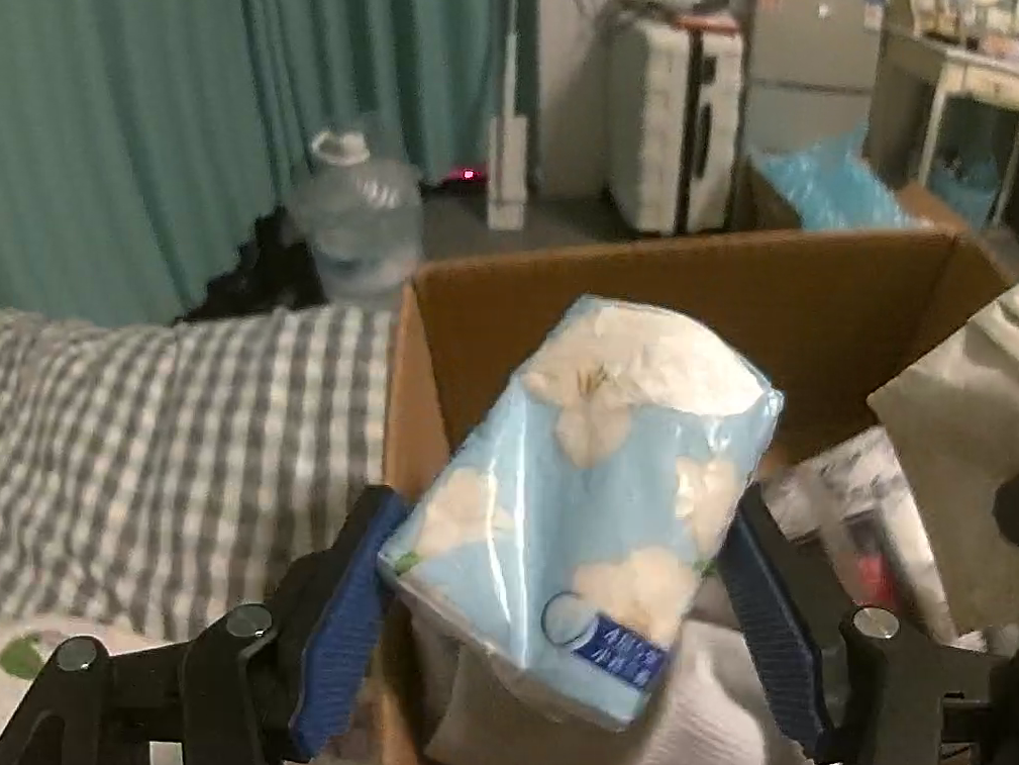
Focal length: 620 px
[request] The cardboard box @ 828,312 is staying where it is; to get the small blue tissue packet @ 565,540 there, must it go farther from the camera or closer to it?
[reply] Farther.
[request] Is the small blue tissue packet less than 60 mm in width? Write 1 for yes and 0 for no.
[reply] 1
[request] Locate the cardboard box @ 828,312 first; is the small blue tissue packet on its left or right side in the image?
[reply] Left.
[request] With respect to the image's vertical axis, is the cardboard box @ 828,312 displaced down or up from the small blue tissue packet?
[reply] Up.
